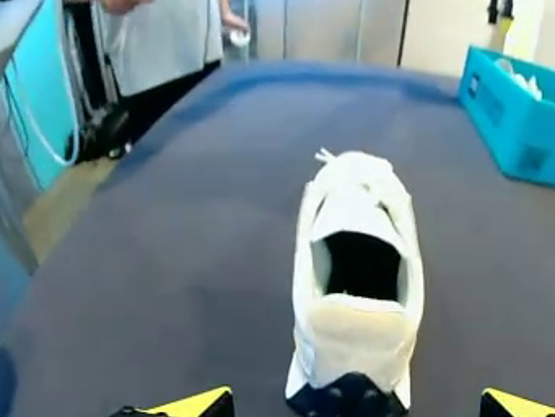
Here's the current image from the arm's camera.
How much more distant from the viewpoint is the point at (163,166) than the shoe at (357,267)?
around 270 millimeters
The point at (233,246) and the point at (103,109): which of them is farther from the lens?
the point at (103,109)
Next, the distance between the point at (74,194) and the shoe at (357,267).
around 2269 millimeters
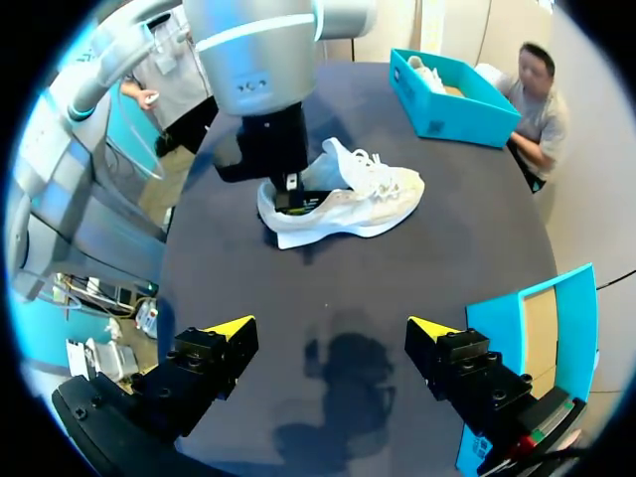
Next, the distance between the white sneaker at (363,208) and the point at (233,254).
around 259 millimeters
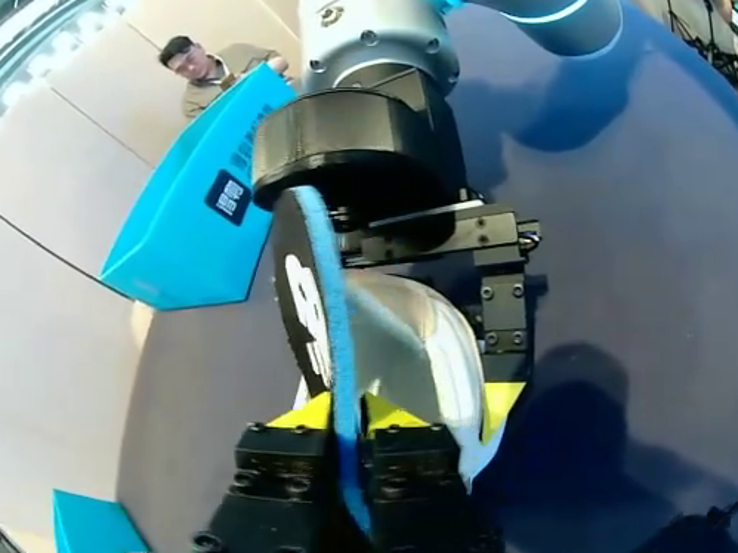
Next, the distance between the point at (212,258) and the point at (547,164).
around 341 millimeters
